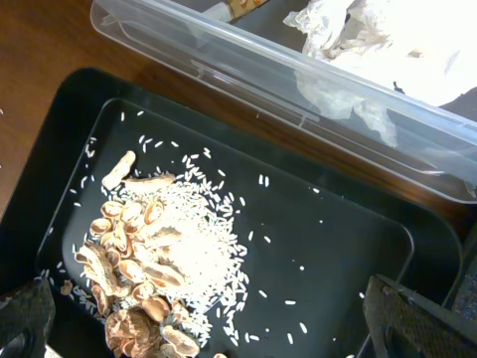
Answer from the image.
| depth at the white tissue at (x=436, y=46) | 17.6 cm |
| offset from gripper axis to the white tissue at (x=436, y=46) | right: 12.5 cm, up: 6.1 cm |
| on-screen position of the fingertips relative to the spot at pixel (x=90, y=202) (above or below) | below |
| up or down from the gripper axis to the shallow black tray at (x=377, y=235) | down |
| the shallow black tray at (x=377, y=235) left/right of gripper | right |
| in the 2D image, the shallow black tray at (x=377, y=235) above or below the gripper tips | above |
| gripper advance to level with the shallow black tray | 9.3 cm |
